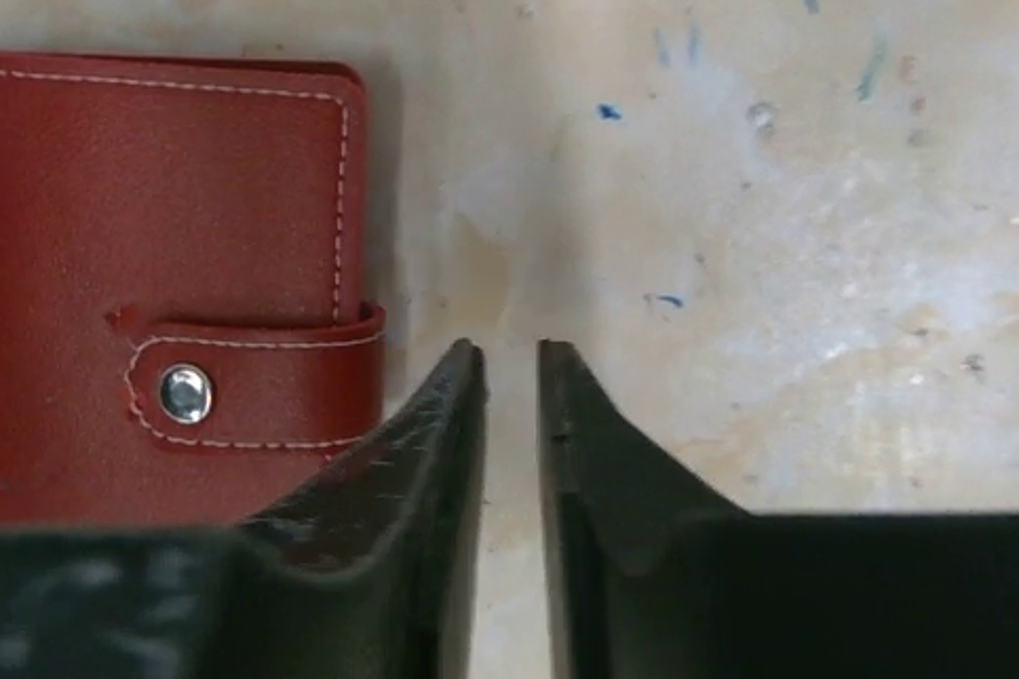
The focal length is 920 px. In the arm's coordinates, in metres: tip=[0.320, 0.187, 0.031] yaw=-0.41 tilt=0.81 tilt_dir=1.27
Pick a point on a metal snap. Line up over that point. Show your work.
Metal snap: at (186, 389)
Where the gripper would land: (524, 340)
Gap right in the picture ≈ -0.052 m
Gap up in the picture ≈ -0.005 m
Picture right, in the arm's axes = (cos(yaw), sin(yaw)) = (cos(-0.41), sin(-0.41)) = (0.917, -0.399)
Picture up, in the arm's axes = (-sin(yaw), cos(yaw)) = (0.399, 0.917)
Move = gap right · picture right + gap up · picture up = -0.052 · (0.917, -0.399) + (-0.005) · (0.399, 0.917) = (-0.050, 0.016) m
Target = tip + move = (0.320, 0.187) + (-0.050, 0.016) = (0.270, 0.203) m
Distance to move = √((-0.050)² + 0.016²) = 0.052 m
Lined up before moving (within 0.02 m)? 0.052 ≥ 0.02, so no
